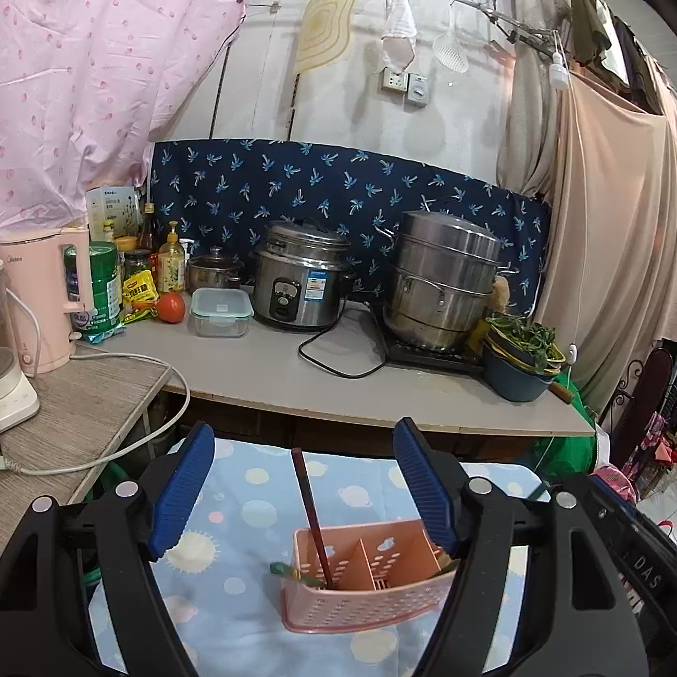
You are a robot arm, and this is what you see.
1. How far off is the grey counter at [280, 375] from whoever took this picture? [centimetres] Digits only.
63.7
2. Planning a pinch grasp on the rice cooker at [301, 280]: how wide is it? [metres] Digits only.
0.237
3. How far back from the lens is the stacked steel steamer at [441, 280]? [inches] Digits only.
26.3
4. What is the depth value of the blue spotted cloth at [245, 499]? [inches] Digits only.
15.6
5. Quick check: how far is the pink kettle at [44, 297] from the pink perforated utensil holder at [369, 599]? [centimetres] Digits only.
60.1
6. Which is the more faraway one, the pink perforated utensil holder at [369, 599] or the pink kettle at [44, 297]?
pink kettle
